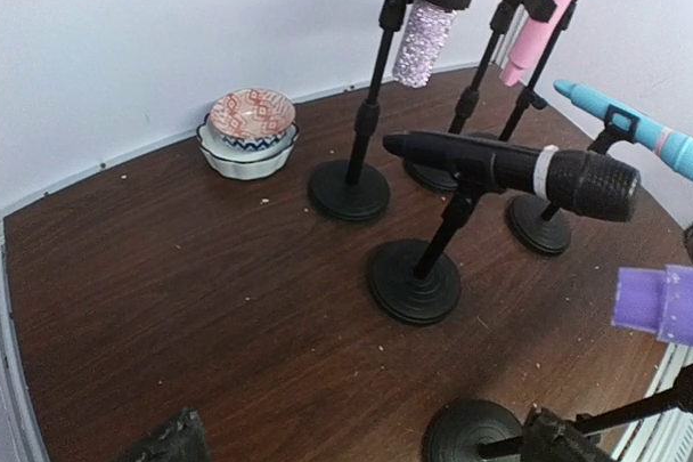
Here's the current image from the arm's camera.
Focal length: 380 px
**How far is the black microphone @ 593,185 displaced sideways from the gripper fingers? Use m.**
Right 0.143 m.

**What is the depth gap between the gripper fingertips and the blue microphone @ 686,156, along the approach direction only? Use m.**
0.252 m.

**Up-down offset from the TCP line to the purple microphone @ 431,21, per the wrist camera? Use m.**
Up 0.136 m.

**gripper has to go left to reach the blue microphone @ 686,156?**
No.

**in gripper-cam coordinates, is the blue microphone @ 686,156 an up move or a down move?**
Up.

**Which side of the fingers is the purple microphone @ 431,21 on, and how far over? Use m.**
Right 0.056 m.

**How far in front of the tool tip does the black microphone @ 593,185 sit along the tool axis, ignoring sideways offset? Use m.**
0.143 m.

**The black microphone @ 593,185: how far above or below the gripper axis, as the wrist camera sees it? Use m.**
Up 0.030 m.

